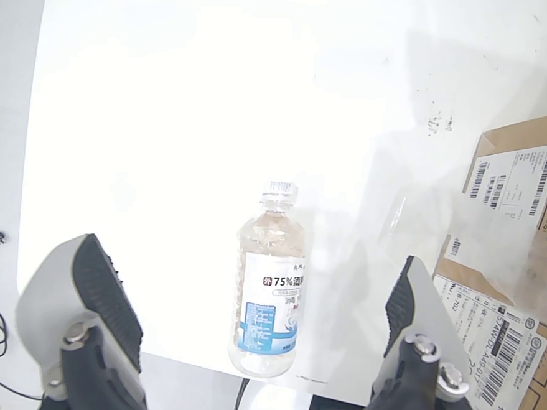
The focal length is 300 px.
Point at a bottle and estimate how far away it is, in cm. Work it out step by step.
Location: (271, 272)
Opposite edges: (261, 377), (277, 181)
Size in the image = sqrt((277 - 261)^2 + (377 - 181)^2) = 197 px
Real size: about 17.8 cm
Depth = focal length * real size / size in the image = 300 * 17.8 / 197 = 27.1 cm
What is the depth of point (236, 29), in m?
0.278
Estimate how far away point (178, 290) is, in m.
0.331
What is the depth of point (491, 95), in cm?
27.4
